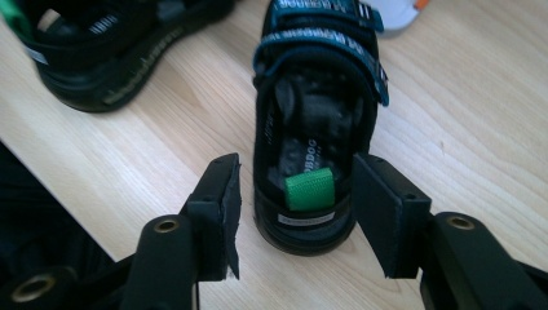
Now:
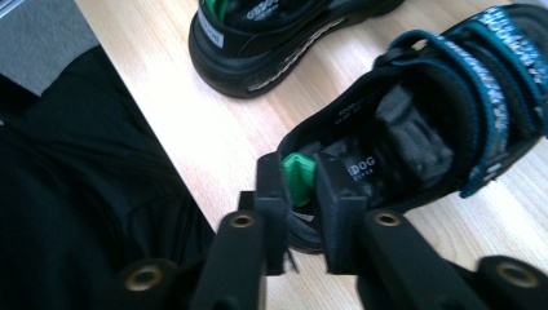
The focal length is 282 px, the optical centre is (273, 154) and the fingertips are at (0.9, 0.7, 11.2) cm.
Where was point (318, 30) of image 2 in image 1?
[160, 41]
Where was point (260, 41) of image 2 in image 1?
[87, 55]
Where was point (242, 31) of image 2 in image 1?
[57, 46]
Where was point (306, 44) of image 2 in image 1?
[153, 55]
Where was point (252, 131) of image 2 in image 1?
[121, 140]
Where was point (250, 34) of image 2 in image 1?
[66, 48]
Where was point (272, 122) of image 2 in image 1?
[137, 129]
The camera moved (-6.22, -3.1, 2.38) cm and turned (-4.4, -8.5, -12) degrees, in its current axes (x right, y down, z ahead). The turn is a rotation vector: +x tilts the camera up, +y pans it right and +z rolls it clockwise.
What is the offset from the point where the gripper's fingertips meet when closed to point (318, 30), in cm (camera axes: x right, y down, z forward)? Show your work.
In image 1: (160, 41)
Lens distortion: small
Corrected for the turn = (160, 41) rotated by (4.4, 8.5, 12) degrees = (230, 3)
Disparity in x = 230 - 318 = -88 px
Pixels from centre = 230 - 273 = -43 px
Depth = (focal length * move right - pixels from centre * move ahead) / disparity = (282 * (-6.22) - (-43) * 2.38) / (-88) = (-1754.04 - (-102.34)) / (-88) = -1651.7 / (-88) = 18.8 cm
Right of the camera = (x - centre x) * depth / focal length = (318 - 273) * 18.8 / 282 = 3.0 cm
Down from the camera = (y - centre y) * depth / focal length = (30 - 154) * 18.8 / 282 = -8.3 cm
From the fingertips = (right, down, depth) - fingertips = (3.0, -8.3, 18.8) - (0.9, 0.7, 11.2) = (2.1, -9.0, 7.6) cm
Between the fingers? no
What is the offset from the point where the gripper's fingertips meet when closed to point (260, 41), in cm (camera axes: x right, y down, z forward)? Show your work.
In image 1: (87, 55)
Lens distortion: small
Corrected for the turn = (87, 55) rotated by (4.4, 8.5, 12) degrees = (162, 8)
Disparity in x = 162 - 260 = -98 px
Pixels from centre = 162 - 273 = -111 px
Depth = (focal length * move right - pixels from centre * move ahead) / disparity = (282 * (-6.22) - (-111) * 2.38) / (-98) = (-1754.04 - (-264.18)) / (-98) = -1489.86 / (-98) = 15.2 cm
Right of the camera = (x - centre x) * depth / focal length = (260 - 273) * 15.2 / 282 = -0.7 cm
Down from the camera = (y - centre y) * depth / focal length = (41 - 154) * 15.2 / 282 = -6.1 cm
From the fingertips = (right, down, depth) - fingertips = (-0.7, -6.1, 15.2) - (0.9, 0.7, 11.2) = (-1.6, -6.8, 4.0) cm
Between the fingers? no
